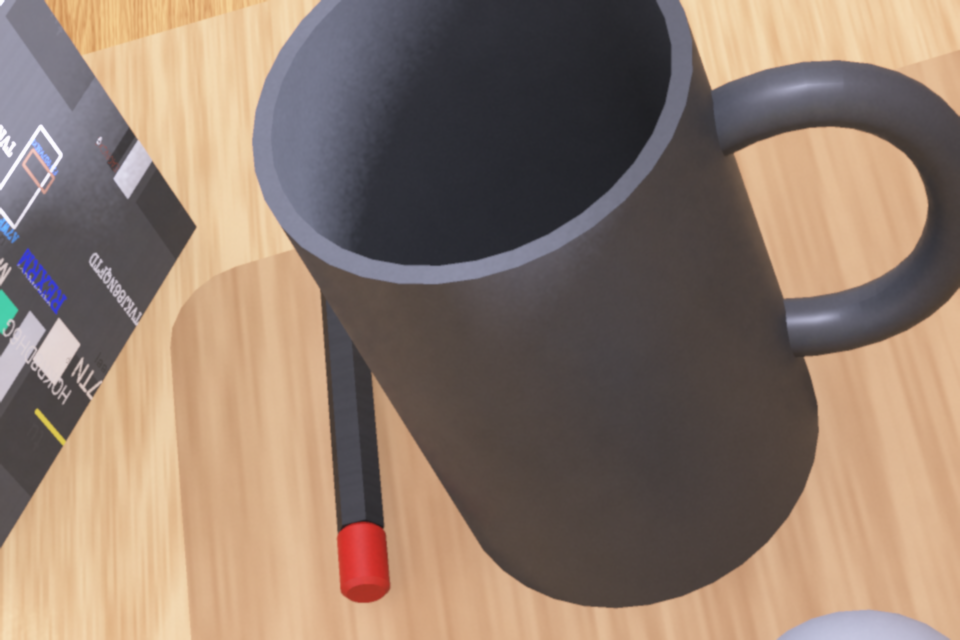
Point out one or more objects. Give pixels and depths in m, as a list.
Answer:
- mug (613, 327): 0.345 m

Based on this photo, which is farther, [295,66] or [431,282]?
[295,66]

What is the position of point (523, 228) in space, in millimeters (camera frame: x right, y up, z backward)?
(8, 16, -422)

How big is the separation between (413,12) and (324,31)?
0.017 meters

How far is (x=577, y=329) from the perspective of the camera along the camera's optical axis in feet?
1.121

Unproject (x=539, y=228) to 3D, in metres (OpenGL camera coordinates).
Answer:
(0.011, 0.016, -0.424)

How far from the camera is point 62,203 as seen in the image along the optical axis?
44.6cm

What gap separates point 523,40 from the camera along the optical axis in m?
0.384

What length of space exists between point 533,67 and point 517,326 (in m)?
0.066

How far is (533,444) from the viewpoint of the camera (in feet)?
1.197

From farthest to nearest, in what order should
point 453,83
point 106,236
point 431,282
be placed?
point 106,236 > point 453,83 > point 431,282

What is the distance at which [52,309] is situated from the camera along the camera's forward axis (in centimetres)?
45.1

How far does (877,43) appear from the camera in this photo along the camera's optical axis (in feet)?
1.512

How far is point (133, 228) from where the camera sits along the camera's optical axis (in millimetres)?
467

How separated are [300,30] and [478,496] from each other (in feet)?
0.268

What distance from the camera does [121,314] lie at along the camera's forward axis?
47.0cm

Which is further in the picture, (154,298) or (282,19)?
(282,19)

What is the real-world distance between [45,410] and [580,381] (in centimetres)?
14.4
